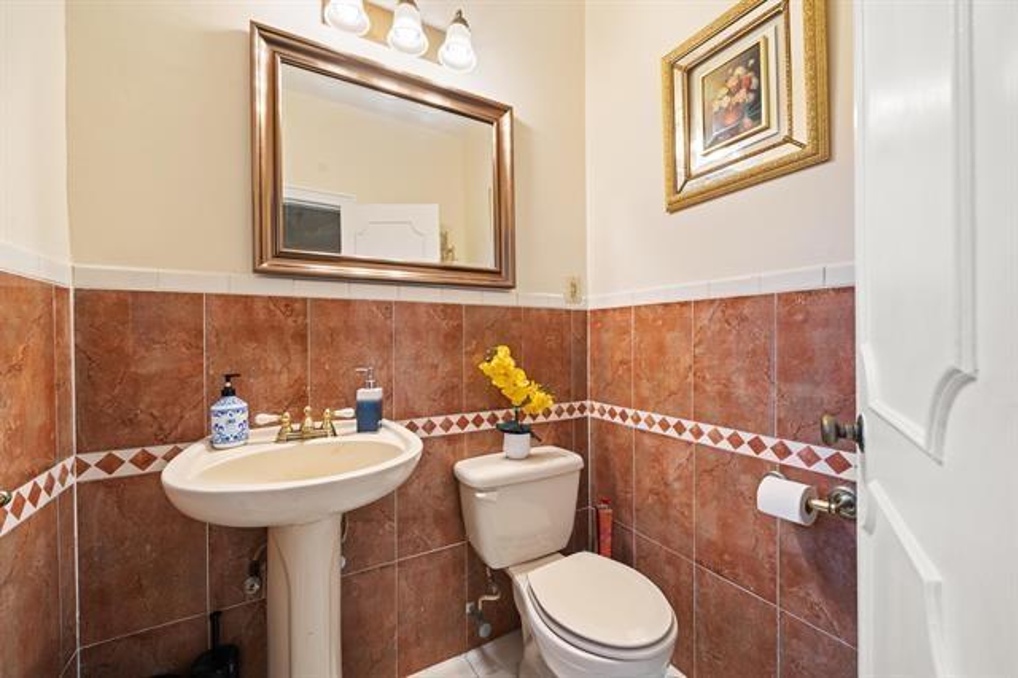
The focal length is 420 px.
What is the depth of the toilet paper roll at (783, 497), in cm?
102.0
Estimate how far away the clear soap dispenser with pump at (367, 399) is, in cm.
122.6
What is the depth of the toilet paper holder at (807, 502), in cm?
92.7
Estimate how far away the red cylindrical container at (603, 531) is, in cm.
162.3
